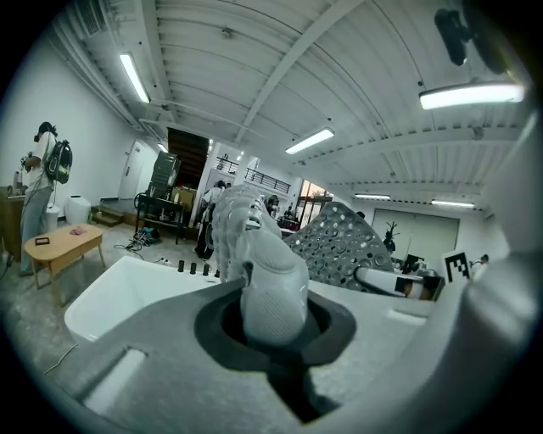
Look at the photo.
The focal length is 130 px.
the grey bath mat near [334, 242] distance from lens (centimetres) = 22
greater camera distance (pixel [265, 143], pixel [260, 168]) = pixel [260, 168]
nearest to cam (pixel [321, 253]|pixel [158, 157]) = pixel [321, 253]
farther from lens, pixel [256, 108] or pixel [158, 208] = pixel [158, 208]
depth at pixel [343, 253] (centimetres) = 20
